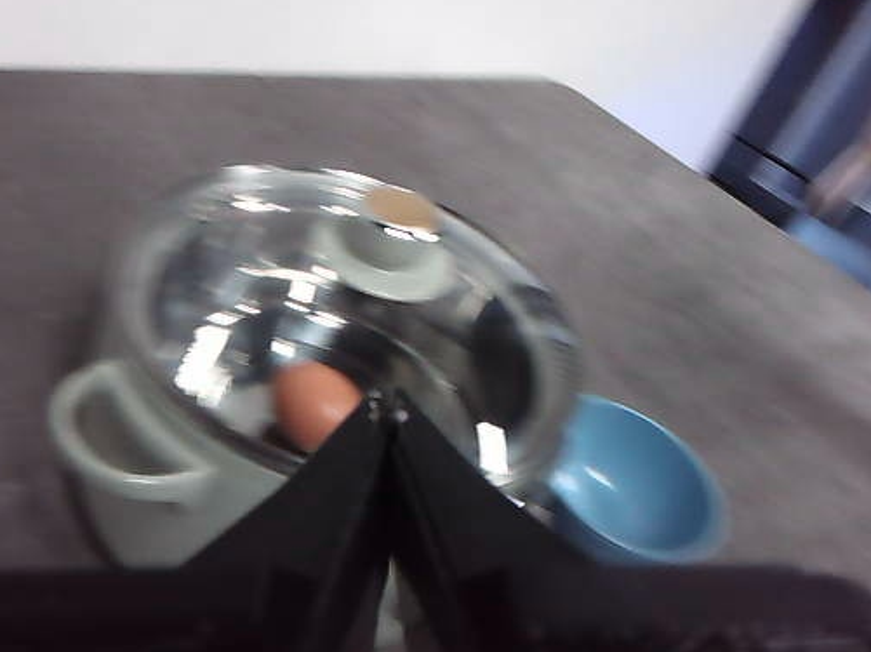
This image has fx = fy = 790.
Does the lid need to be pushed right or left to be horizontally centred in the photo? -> right
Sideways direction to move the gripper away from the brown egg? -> right
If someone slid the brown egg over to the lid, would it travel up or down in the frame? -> up
